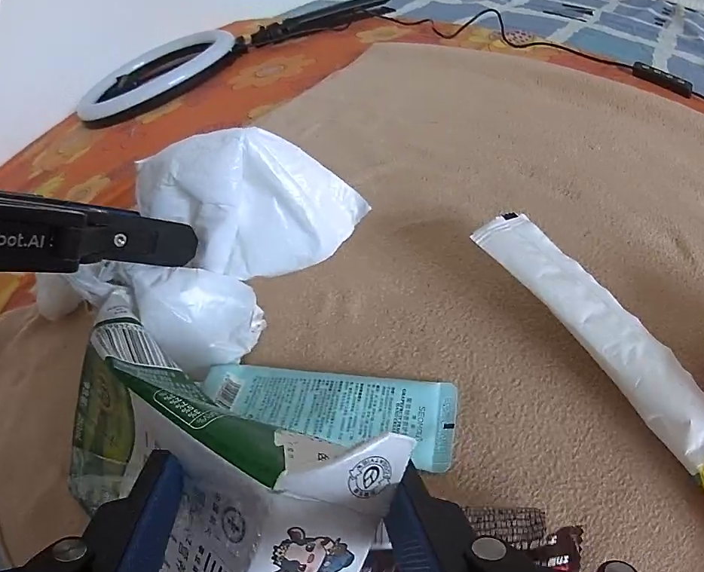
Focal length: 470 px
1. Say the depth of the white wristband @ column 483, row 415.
I can't spot any white wristband.
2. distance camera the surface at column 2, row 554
153 millimeters
